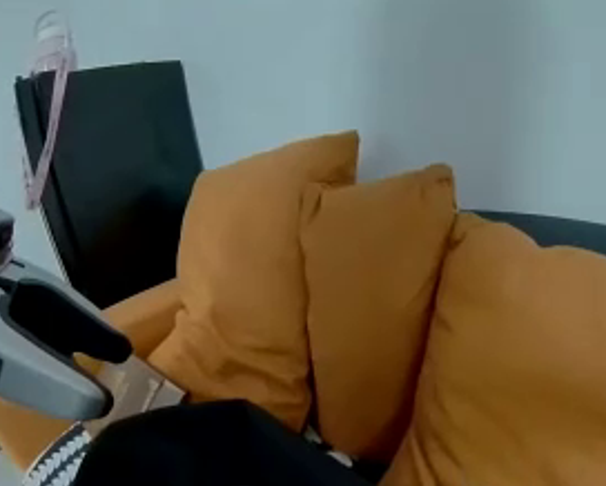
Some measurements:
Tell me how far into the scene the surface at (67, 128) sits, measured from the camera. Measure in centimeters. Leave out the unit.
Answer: 68.2
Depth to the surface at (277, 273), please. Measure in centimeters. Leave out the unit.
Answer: 44.1
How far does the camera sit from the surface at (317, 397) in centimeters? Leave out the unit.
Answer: 40.9
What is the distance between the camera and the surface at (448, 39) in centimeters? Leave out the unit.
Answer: 36.3
